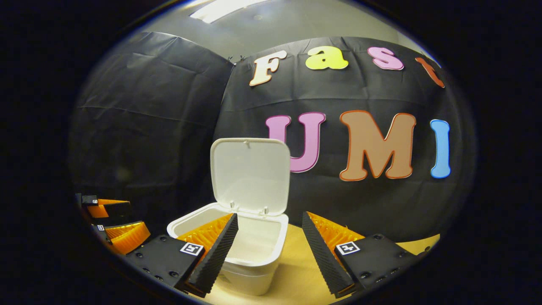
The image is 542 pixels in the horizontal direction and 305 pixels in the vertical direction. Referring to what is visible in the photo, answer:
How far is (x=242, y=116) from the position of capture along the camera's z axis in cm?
80.9

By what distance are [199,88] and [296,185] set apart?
3.160ft

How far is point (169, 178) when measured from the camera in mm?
797

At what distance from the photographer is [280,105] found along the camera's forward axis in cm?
68.5

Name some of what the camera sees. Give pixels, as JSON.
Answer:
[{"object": "table", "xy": [296, 275]}, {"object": "bin", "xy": [250, 277]}]

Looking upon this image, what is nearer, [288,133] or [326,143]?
[326,143]

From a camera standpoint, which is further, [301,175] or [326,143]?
[301,175]

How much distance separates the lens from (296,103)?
63.6 centimetres

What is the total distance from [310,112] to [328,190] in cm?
41.4

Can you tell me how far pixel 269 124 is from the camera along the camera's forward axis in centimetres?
71.4

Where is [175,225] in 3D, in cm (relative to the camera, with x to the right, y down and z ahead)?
(-19.3, 14.1, 22.0)

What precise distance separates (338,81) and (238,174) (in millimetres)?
654

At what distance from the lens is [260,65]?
0.708 meters

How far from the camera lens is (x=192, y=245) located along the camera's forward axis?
0.072 meters

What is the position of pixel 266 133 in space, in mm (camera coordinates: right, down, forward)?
(-2, -203, 747)

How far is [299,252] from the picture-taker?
0.424m

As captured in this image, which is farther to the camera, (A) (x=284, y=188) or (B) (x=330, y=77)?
(B) (x=330, y=77)

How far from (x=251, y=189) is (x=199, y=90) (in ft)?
2.968
